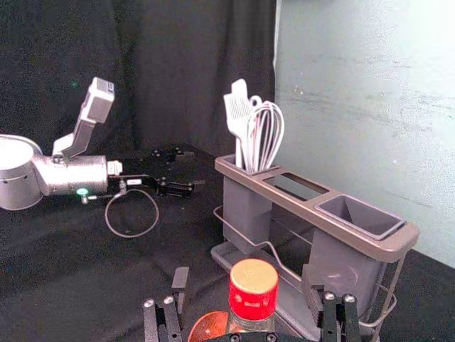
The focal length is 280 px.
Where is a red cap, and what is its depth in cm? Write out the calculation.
Position in the image: (253, 284)
Opposite edges: (230, 288), (277, 290)
Apparent size = sqrt((277 - 230)^2 + (290 - 288)^2) = 47 px
Real size: about 2.7 cm
Depth = focal length * real size / apparent size = 280 * 2.7 / 47 = 16.1 cm
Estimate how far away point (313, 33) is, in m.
0.82
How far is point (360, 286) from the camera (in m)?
0.24
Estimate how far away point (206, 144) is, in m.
1.00
